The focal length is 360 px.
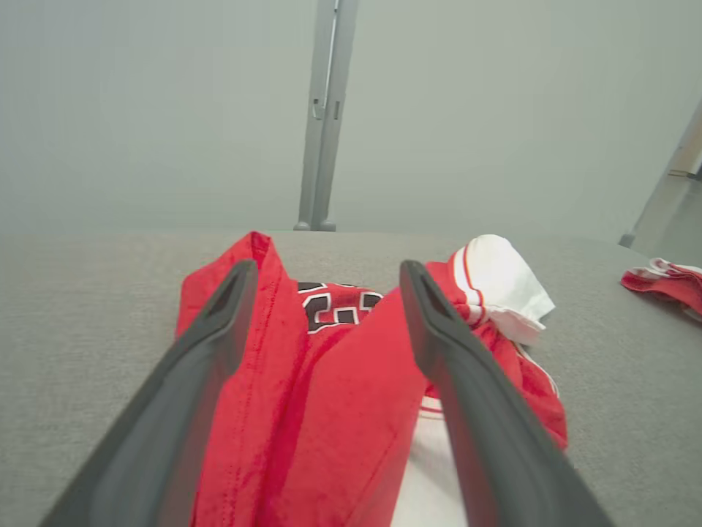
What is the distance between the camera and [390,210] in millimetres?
870

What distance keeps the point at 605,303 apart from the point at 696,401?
0.441 feet

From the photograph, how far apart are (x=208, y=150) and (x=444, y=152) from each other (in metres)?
0.518

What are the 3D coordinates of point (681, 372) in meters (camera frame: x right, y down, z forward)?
(0.302, 0.100, 0.344)

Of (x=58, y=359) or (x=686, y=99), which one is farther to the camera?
(x=686, y=99)

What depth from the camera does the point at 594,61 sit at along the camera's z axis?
2.659ft

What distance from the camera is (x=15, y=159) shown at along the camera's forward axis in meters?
0.572

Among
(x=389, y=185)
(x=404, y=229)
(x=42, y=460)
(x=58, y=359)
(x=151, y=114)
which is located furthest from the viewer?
(x=404, y=229)

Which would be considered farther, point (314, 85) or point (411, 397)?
point (314, 85)

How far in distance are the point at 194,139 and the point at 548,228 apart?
0.943 metres

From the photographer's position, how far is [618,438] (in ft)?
0.873

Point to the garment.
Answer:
(330, 380)

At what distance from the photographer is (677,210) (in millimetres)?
3090

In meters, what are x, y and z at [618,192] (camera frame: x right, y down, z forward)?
(0.745, -0.198, 1.040)

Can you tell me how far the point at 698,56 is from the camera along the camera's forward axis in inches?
34.41

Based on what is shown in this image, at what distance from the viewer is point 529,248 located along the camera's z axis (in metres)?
0.547

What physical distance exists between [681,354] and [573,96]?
696 millimetres

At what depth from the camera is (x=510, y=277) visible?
342 mm
